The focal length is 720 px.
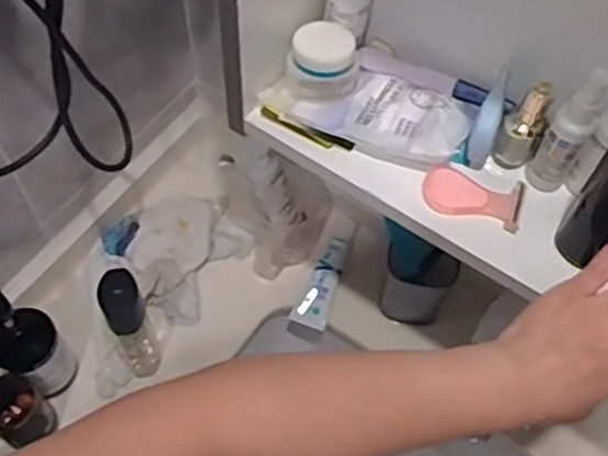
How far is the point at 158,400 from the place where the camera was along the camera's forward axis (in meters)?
0.356

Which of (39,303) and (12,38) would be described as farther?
(39,303)

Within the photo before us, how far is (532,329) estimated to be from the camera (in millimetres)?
447

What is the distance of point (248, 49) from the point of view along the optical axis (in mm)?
535

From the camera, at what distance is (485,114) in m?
0.535

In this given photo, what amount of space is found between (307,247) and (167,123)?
227 mm

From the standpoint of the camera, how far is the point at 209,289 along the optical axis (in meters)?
0.829

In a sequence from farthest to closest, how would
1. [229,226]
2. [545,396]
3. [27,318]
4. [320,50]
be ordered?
[229,226], [27,318], [320,50], [545,396]

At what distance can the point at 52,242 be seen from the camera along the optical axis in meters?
0.807

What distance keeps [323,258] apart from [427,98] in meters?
0.304

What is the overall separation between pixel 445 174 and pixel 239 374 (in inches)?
10.23

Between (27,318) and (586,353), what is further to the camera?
(27,318)

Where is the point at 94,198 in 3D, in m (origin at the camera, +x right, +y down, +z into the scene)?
(-0.239, -0.033, 0.830)

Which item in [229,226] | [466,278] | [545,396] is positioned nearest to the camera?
[545,396]

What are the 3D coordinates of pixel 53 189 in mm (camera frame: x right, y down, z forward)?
(-264, -41, 765)

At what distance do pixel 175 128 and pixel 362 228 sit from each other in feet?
0.848

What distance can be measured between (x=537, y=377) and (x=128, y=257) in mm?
515

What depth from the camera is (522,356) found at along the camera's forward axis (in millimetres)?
436

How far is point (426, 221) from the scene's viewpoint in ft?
1.796

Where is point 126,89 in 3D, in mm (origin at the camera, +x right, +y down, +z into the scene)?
(-194, -152, 796)

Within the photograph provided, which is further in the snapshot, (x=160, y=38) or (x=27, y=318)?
(x=160, y=38)

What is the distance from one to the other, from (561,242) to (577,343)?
0.109 meters

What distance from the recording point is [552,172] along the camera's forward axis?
0.539m
